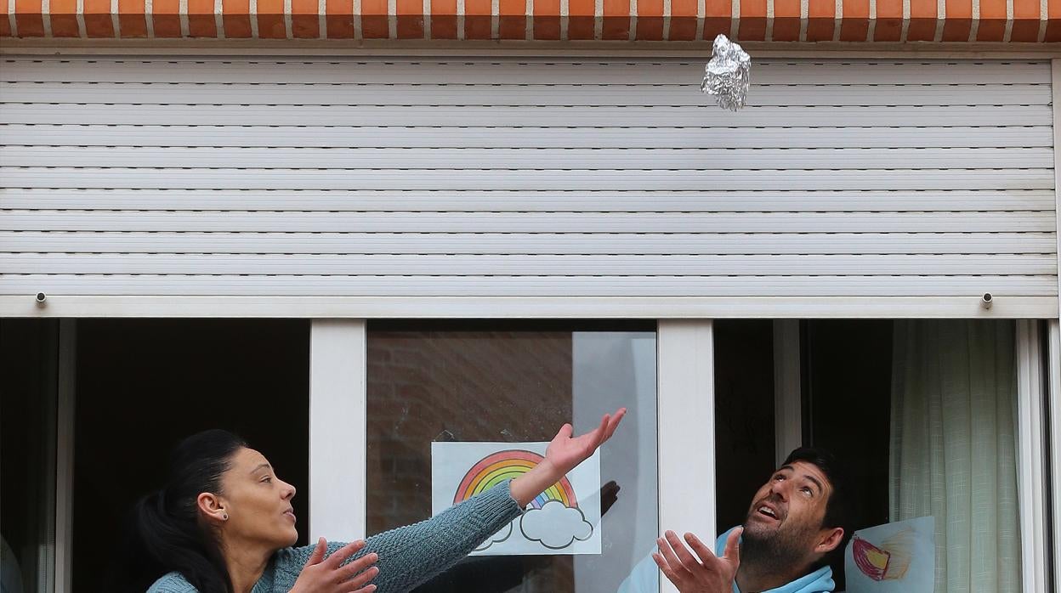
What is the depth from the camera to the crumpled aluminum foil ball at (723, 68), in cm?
311.5
